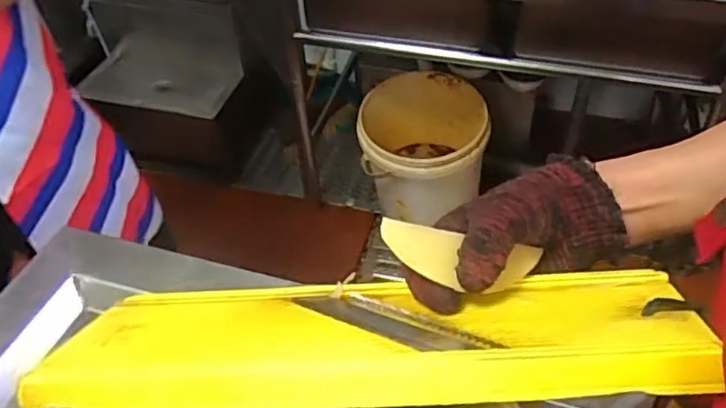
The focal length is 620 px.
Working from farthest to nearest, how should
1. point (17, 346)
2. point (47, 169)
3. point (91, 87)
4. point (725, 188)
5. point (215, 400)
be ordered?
point (91, 87) > point (47, 169) > point (17, 346) > point (725, 188) > point (215, 400)

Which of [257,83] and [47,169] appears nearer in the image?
[47,169]

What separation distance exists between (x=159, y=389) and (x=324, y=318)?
9.1 cm

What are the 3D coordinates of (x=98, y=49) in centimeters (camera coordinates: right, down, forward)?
(-87.7, -52.4, 213.1)

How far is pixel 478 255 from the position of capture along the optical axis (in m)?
0.34

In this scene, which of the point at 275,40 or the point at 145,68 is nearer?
the point at 275,40

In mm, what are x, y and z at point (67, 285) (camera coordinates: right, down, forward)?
(-280, 75, 636)

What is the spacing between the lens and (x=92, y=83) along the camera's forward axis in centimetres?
180.0

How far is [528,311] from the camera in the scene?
0.34 metres

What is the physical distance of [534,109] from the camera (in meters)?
1.89

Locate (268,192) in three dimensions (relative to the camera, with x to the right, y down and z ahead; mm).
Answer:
(-285, -41, 1955)

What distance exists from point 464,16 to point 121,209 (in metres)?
0.93

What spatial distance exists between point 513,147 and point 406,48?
74.0 cm

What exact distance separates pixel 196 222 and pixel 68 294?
128.4cm

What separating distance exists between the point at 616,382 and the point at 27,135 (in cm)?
74.8

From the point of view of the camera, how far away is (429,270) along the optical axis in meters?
0.35

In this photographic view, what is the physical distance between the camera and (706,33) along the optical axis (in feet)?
4.25

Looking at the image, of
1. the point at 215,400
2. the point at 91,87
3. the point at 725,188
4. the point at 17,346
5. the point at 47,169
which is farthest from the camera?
the point at 91,87

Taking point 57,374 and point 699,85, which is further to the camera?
point 699,85

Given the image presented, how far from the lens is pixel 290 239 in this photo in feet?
6.49

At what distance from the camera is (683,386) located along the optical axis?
0.916 feet

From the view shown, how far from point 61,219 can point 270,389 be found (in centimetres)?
66.8

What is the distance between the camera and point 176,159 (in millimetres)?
1952
